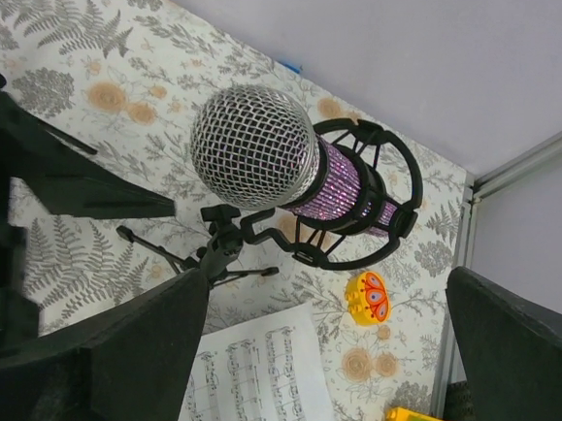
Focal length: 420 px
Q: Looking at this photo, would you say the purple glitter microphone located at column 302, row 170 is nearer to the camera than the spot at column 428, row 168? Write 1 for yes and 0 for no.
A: 1
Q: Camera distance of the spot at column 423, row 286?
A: Estimated at 55.9 cm.
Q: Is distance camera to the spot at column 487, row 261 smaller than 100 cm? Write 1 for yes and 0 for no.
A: 1
